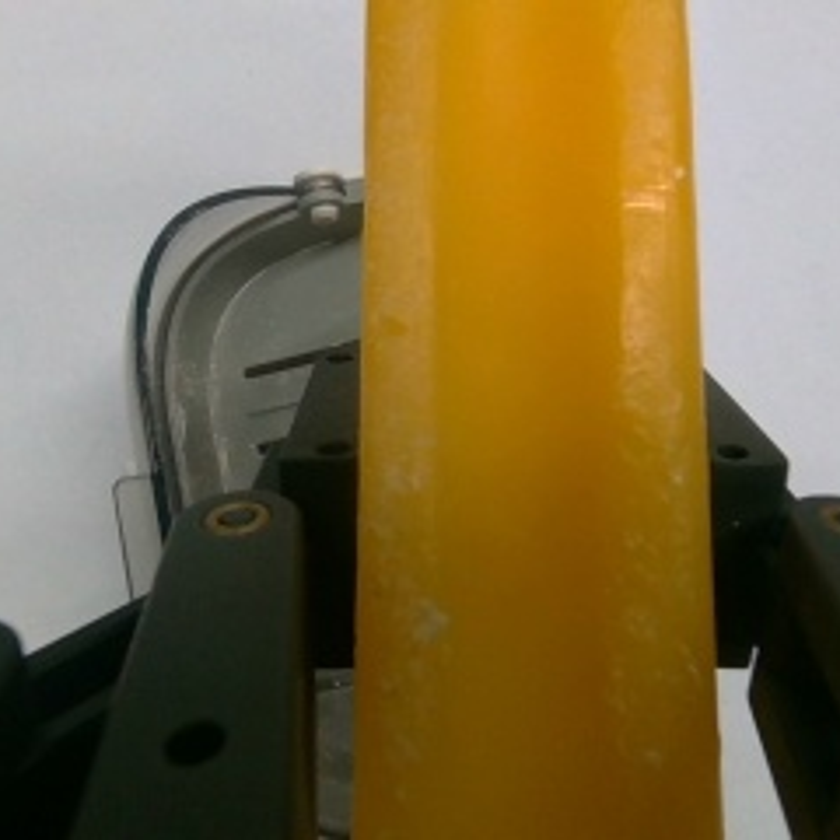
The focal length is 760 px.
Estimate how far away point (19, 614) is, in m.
0.167
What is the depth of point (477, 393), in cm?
7.4
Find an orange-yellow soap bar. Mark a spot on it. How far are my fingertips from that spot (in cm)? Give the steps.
Where the fingertips would meet: at (519, 433), depth: about 11.2 cm
Orange-yellow soap bar: at (537, 736), depth: about 7.0 cm
Forward = object depth - fingertip depth = 7.0 - 11.2 = -4.2 cm
Right of the fingertips: about -0.2 cm
Down from the fingertips: about 2.7 cm
Total distance = sqrt(forward^2 + right^2 + down^2) = sqrt((-4.2)^2 + (-0.2)^2 + 2.7^2) = 5.0 cm
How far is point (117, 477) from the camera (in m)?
0.177
